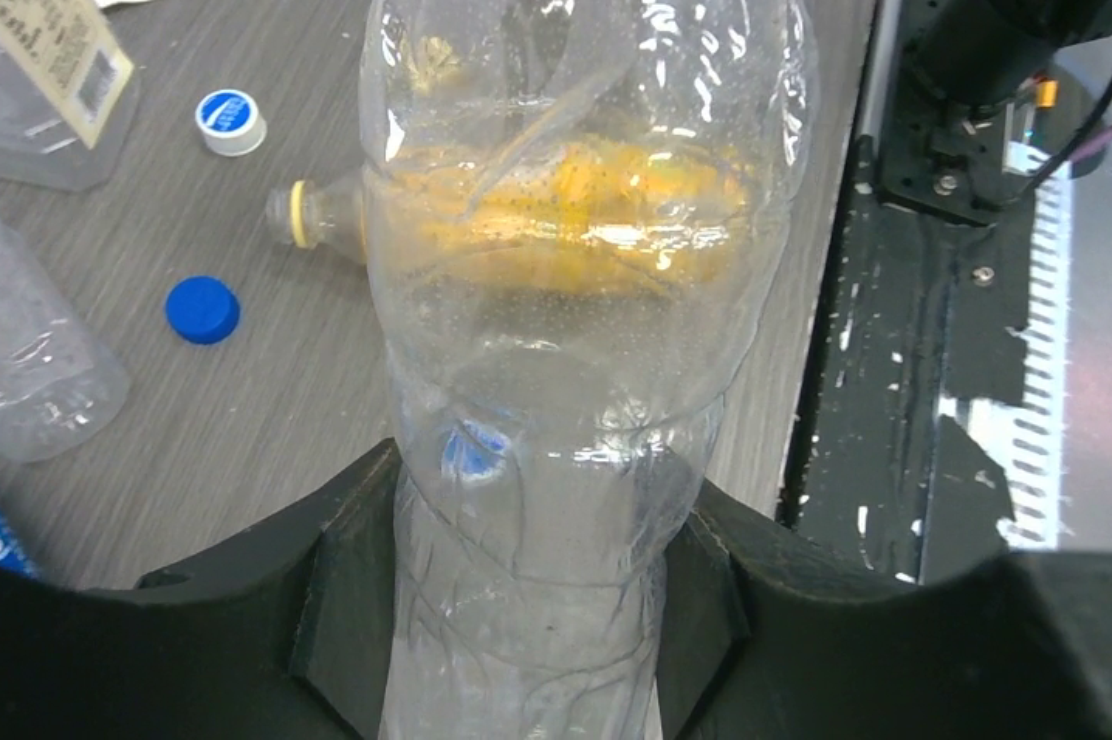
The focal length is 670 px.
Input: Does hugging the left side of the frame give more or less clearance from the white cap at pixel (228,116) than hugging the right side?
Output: Less
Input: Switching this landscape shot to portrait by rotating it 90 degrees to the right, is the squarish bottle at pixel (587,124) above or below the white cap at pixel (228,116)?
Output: Below
